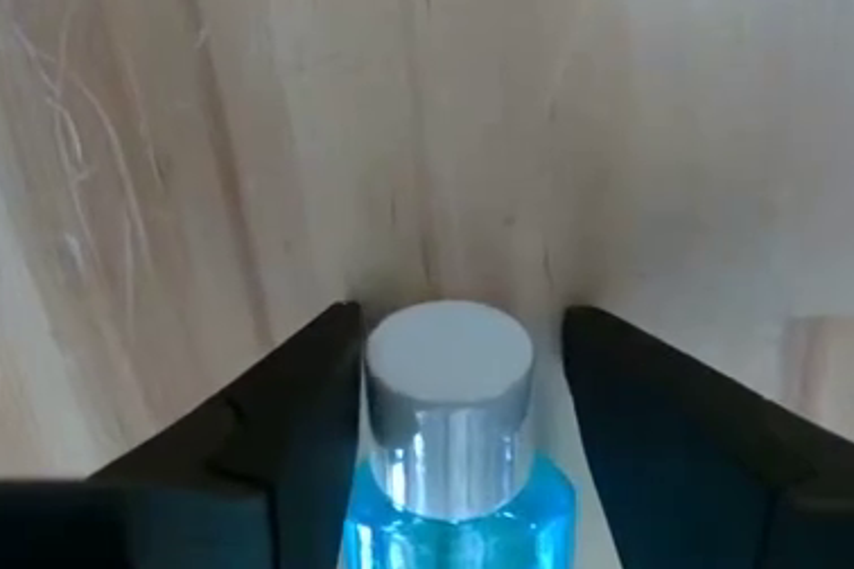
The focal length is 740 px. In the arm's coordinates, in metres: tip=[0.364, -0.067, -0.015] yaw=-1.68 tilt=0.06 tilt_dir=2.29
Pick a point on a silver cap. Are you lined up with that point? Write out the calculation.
Silver cap: pixel (448, 384)
Spot straight below the gripper: (468, 334)
Gap right in the image ≈ -0.004 m
Gap up in the image ≈ 0.007 m, after correcting for the viewing angle (in raw pixels, the point is below the landing spot)
Image right, in the arm's axes = (cos(yaw), sin(yaw)) = (cos(-1.68), sin(-1.68)) = (-0.109, -0.994)
Image up, in the arm's axes = (-sin(yaw), cos(yaw)) = (0.994, -0.109)
Move = gap right * image right + gap up * image up = -0.004 * (-0.109, -0.994) + 0.007 * (0.994, -0.109) = (0.007, 0.003) m
New position = tip + move = (0.364, -0.067) + (0.007, 0.003) = (0.371, -0.064) m
Distance to move = sqrt(0.007^2 + 0.003^2) = 0.008 m
Lined up (within 0.02 m)? 0.008 < 0.02, so yes
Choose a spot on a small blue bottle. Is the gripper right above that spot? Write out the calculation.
Small blue bottle: pixel (455, 511)
Spot straight below the gripper: (468, 334)
Gap right in the image ≈ -0.003 m
Gap up in the image ≈ -0.010 m
Image right, in the arm's axes = (cos(yaw), sin(yaw)) = (cos(-1.68), sin(-1.68)) = (-0.109, -0.994)
Image up, in the arm's axes = (-sin(yaw), cos(yaw)) = (0.994, -0.109)
Move = gap right * image right + gap up * image up = -0.003 * (-0.109, -0.994) + (-0.010) * (0.994, -0.109) = (-0.010, 0.004) m
New position = tip + move = (0.364, -0.067) + (-0.010, 0.004) = (0.354, -0.063) m
Distance to move = sqrt((-0.010)^2 + 0.004^2) = 0.011 m
Lined up (within 0.02 m)? 0.011 < 0.02, so yes
